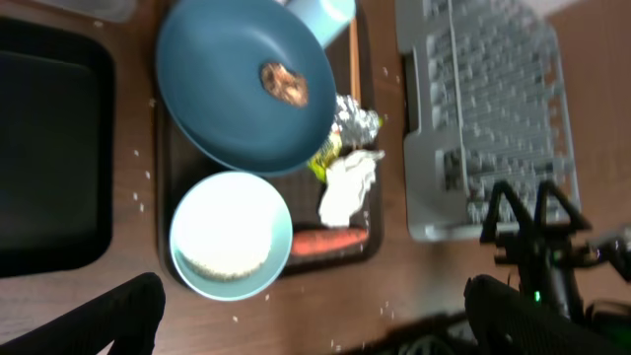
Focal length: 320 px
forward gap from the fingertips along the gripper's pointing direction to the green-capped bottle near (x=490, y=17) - Green-capped bottle not found.
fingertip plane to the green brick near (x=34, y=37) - No green brick in this image.
